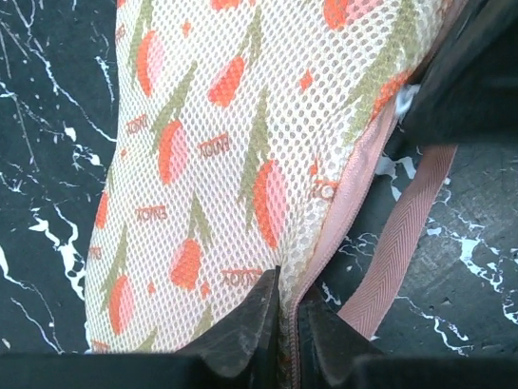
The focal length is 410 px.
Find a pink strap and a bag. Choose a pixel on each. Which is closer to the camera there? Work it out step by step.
Pink strap: pixel (367, 306), depth ≈ 23.2 cm
Bag: pixel (263, 81), depth ≈ 15.5 cm
Depths: 15.5 < 23.2
Answer: bag
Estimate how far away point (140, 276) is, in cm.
19.7
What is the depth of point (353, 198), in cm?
13.0
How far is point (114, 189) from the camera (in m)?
0.209
